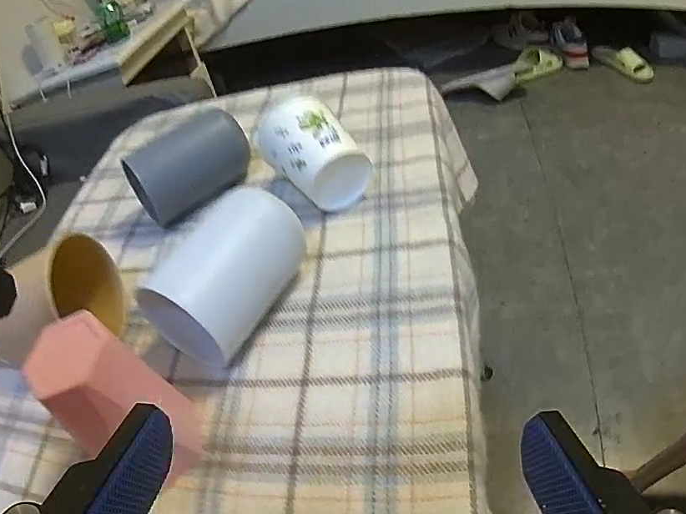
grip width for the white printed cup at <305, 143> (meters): 0.057
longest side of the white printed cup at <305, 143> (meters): 0.101
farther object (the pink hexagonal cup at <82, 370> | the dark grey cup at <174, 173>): dark grey cup
